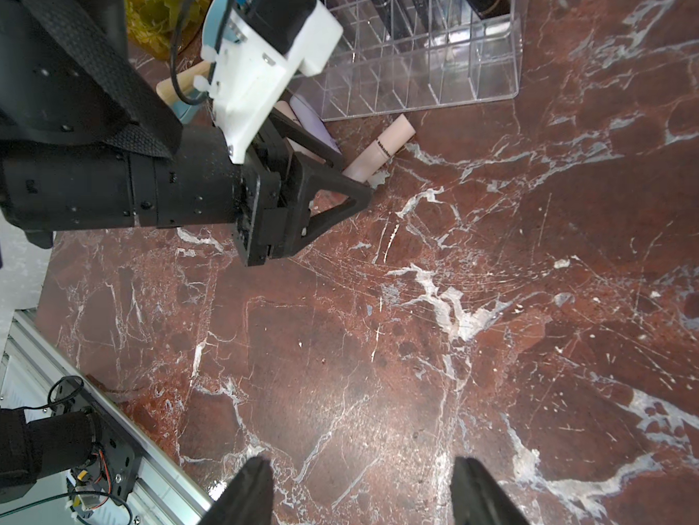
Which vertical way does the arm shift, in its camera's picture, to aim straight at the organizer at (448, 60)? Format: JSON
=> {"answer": "up"}
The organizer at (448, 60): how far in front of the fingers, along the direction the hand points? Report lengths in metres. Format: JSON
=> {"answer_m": 0.264}
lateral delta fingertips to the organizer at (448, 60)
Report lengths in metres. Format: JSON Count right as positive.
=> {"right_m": 0.070}
